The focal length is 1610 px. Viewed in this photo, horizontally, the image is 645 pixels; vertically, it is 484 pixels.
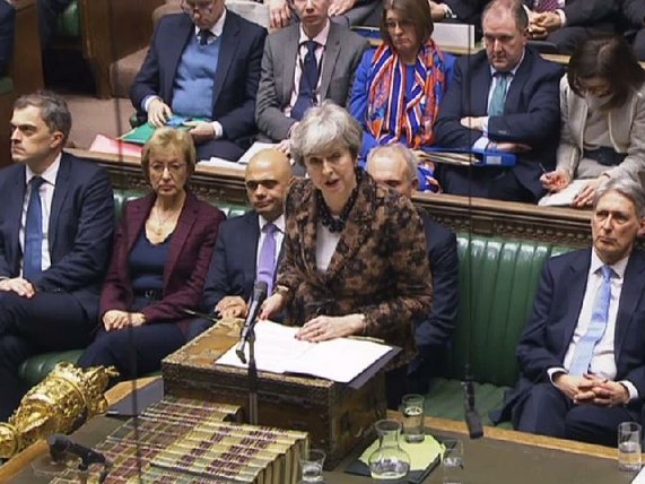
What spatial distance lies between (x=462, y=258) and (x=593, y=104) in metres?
0.80

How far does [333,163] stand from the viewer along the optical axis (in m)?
4.06

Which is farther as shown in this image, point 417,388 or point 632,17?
point 632,17

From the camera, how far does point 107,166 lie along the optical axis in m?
5.50

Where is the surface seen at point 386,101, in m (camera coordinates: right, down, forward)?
(0.22, -0.49, 5.62)

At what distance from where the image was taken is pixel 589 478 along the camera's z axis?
3.61 metres

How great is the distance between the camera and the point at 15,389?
5.09 m

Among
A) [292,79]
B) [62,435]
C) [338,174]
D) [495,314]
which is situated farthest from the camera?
[292,79]

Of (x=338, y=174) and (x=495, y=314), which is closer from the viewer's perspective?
(x=338, y=174)

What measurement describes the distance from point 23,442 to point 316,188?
0.98 meters

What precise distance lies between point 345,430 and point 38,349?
1.74 m

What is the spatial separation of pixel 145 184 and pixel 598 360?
1765 mm

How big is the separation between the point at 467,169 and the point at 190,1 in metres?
1.27

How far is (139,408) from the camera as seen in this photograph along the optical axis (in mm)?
4031

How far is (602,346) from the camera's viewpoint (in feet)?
14.7

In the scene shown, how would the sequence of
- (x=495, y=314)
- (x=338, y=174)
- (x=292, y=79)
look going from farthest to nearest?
(x=292, y=79) > (x=495, y=314) > (x=338, y=174)

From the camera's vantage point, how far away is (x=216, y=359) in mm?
3800

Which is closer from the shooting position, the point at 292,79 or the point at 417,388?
the point at 417,388

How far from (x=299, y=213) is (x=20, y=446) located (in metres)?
0.94

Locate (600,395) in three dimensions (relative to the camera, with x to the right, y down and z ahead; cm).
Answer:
(75, 42, 436)

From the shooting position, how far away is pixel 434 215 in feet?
16.4

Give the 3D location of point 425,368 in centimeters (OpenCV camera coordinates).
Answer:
(30, 37, 478)

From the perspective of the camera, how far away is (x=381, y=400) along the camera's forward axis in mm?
3884
